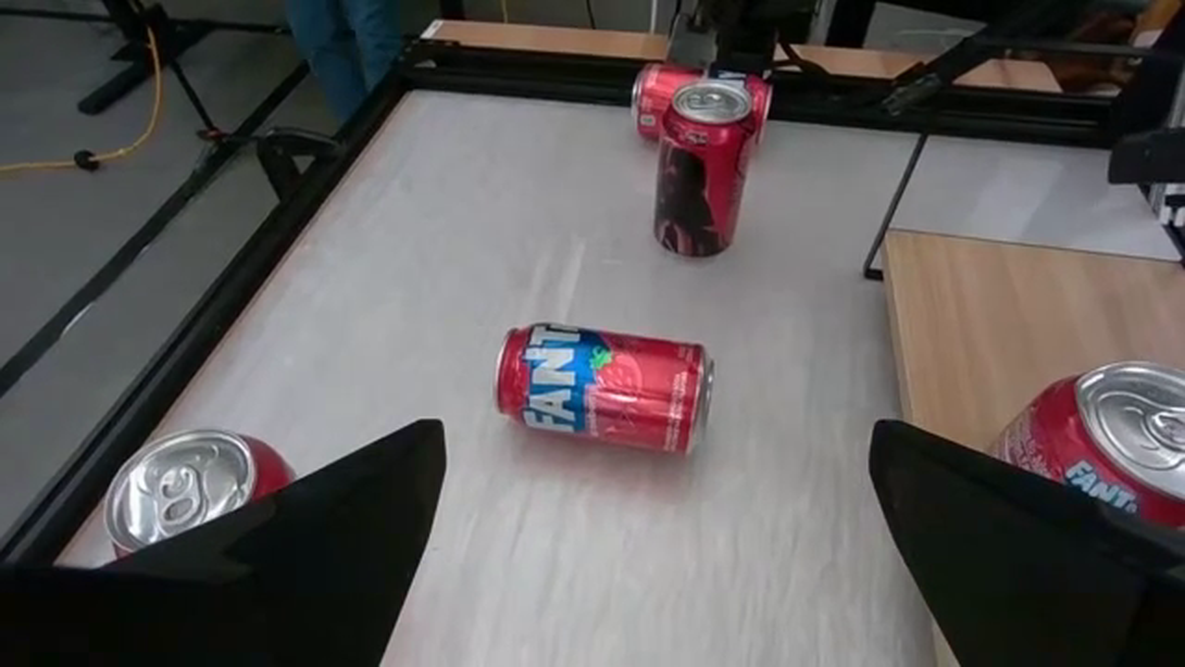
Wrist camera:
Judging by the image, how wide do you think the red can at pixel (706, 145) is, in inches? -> 2.4
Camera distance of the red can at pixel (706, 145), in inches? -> 15.6
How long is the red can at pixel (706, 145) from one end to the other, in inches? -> 5.0
